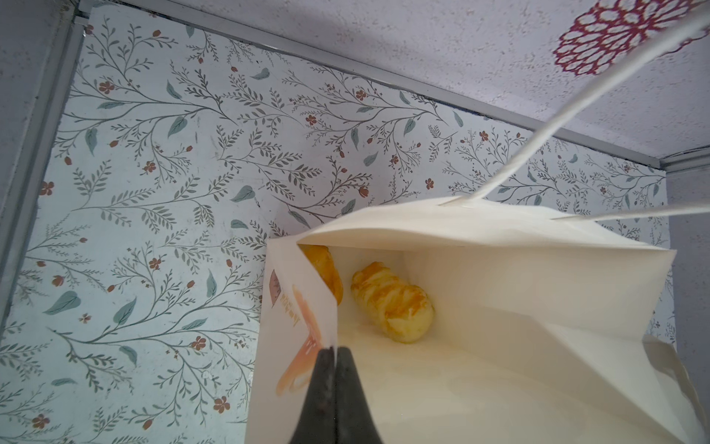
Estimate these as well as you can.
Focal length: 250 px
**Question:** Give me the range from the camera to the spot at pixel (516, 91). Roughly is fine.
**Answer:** 46 centimeters

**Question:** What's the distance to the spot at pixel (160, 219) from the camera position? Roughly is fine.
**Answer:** 31 centimeters

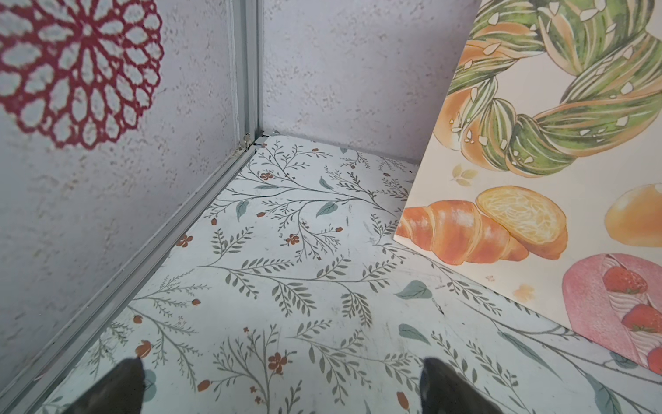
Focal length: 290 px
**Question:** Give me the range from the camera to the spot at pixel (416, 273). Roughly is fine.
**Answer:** 29 centimeters

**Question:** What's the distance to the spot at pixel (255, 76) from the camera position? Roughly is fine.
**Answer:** 44 centimeters

